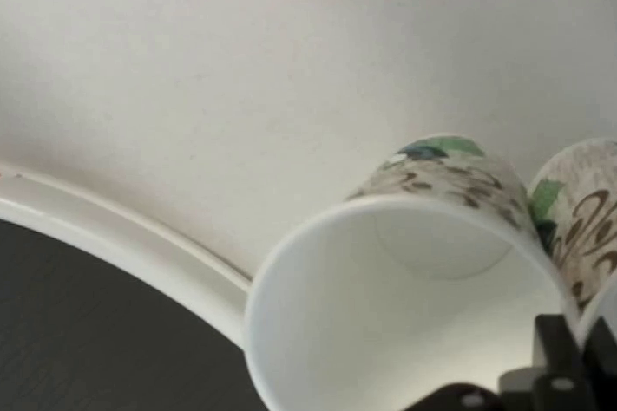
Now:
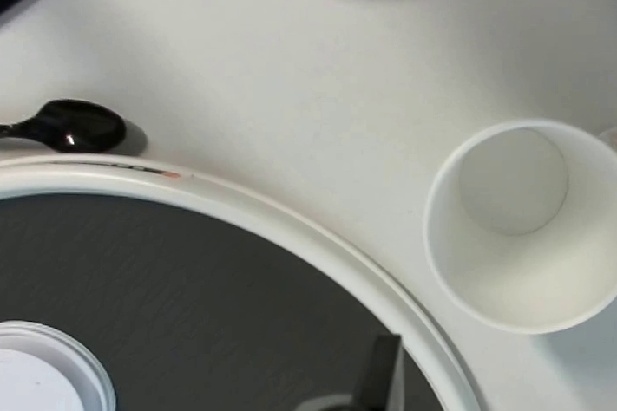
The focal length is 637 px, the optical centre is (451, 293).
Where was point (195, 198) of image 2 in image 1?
[11, 208]
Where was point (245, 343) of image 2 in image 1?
[96, 404]
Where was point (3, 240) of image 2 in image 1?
out of view
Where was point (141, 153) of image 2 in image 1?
out of view
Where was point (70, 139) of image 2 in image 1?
out of view
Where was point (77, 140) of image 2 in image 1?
out of view
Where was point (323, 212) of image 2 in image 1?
[207, 231]
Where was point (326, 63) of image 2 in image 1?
[208, 29]
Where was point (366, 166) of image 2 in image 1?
[264, 171]
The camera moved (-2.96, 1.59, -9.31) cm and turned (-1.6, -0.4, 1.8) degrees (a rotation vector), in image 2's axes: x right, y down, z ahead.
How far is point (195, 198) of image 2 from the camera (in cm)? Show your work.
In image 1: (11, 208)
Lens distortion: small
With the camera's turn undone = (11, 208) rotated by (1.6, 0.4, -1.8) degrees = (13, 204)
Disparity in x = 13 − 195 = -182 px
Pixels from centre = 13 − 451 = -438 px
Depth = (focal length × move right − pixels from centre × move ahead) ÷ disparity = (637 × (-2.96) − (-438) × (-9.31)) ÷ (-182) = (-1885.52 − 4077.78) ÷ (-182) = -5963.3 ÷ (-182) = 32.8 cm
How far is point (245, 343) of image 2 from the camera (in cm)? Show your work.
In image 1: (96, 404)
Lens distortion: small
With the camera's turn undone = (96, 404) rotated by (1.6, 0.4, -1.8) degrees = (107, 396)
Disparity in x = 107 − 245 = -138 px
Pixels from centre = 107 − 451 = -344 px
Depth = (focal length × move right − pixels from centre × move ahead) ÷ disparity = (637 × (-2.96) − (-344) × (-9.31)) ÷ (-138) = (-1885.52 − 3202.64) ÷ (-138) = -5088.16 ÷ (-138) = 36.9 cm
